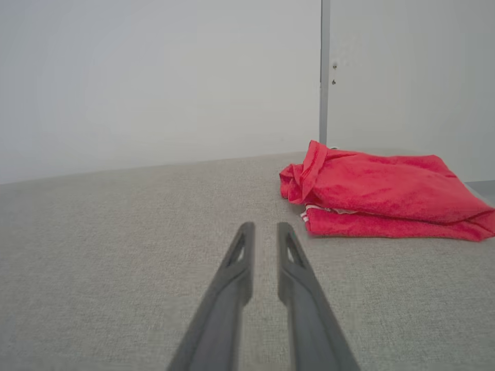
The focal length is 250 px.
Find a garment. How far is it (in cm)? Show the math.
Location: (372, 196)
Edges: (280, 186), (471, 194)
Size in pixels = sqrt((471 - 280)^2 + (194 - 186)^2) = 191 px
Physical size ≈ 22.7 cm
Distance from the camera = focal length * physical size / size in pixels = 250 * 22.7 / 191 = 29.7 cm
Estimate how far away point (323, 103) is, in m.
0.697
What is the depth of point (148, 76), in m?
0.602
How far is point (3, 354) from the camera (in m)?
0.201
